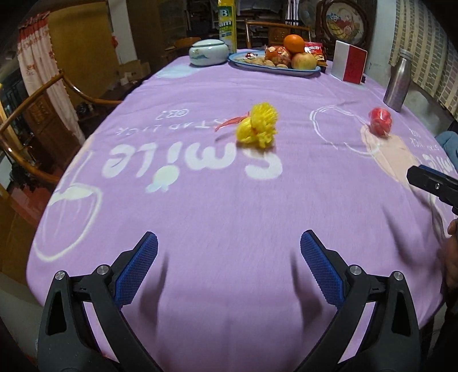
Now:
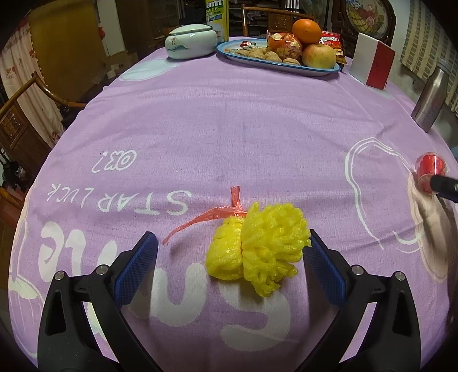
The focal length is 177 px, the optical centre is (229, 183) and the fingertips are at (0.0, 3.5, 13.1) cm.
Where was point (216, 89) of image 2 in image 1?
[232, 83]
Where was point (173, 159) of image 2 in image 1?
[213, 110]
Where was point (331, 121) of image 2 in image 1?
[305, 97]
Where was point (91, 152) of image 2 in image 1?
[153, 111]
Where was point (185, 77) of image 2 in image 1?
[209, 76]
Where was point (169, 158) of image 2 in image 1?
[210, 110]
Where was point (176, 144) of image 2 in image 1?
[213, 105]
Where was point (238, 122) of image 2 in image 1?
[248, 97]
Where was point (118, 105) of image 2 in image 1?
[165, 90]
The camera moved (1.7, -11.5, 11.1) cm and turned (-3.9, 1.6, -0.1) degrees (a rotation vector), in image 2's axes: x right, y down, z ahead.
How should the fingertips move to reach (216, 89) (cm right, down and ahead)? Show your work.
In image 1: (232, 83)
Lens distortion: too large to triangulate
Depth by eye: about 22.6 cm
Right of the camera: about -1.8 cm
Down from the camera: about -13.4 cm
From the fingertips = (right, down, depth) - fingertips = (-1.8, -13.4, 22.6) - (0.0, 3.5, 13.1) = (-1.8, -16.9, 9.5) cm
Between the fingers? no
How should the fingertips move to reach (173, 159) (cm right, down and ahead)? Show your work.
In image 1: (213, 110)
Lens distortion: too large to triangulate
Depth by eye: about 15.1 cm
Right of the camera: about -5.0 cm
Down from the camera: about -2.1 cm
From the fingertips = (right, down, depth) - fingertips = (-5.0, -2.1, 15.1) - (0.0, 3.5, 13.1) = (-5.0, -5.6, 2.0) cm
Between the fingers? no
